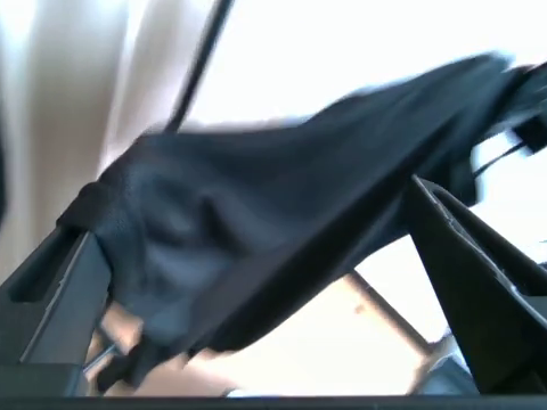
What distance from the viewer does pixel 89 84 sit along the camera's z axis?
1.793 feet

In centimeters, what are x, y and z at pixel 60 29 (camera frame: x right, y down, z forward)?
(-26.6, -22.1, 43.5)

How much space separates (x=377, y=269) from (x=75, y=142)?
4.619 feet

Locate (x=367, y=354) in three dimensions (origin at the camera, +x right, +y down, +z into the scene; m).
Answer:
(0.396, 0.641, 1.609)

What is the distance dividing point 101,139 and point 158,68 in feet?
0.590

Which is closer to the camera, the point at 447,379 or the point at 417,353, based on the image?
the point at 447,379

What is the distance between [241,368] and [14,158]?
1059 millimetres

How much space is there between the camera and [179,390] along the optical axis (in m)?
1.156

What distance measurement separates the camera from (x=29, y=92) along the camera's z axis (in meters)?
0.468

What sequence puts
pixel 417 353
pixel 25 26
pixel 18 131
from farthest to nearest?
pixel 417 353 → pixel 18 131 → pixel 25 26

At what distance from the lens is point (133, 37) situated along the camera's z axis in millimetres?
536

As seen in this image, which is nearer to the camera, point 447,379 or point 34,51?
point 34,51

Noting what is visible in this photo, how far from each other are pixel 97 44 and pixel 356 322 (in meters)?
1.538

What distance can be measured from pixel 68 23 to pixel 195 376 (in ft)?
3.673

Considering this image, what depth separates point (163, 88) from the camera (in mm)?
697

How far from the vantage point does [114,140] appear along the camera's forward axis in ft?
2.367

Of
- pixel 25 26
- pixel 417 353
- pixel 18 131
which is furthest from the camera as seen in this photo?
pixel 417 353

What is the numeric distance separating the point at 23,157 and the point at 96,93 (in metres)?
0.157

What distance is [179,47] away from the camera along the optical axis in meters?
0.629

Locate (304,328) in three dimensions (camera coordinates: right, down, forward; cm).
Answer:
(12.5, 51.4, 154.6)

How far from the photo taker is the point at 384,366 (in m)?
1.612

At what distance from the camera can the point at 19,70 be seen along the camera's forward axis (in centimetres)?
43.0
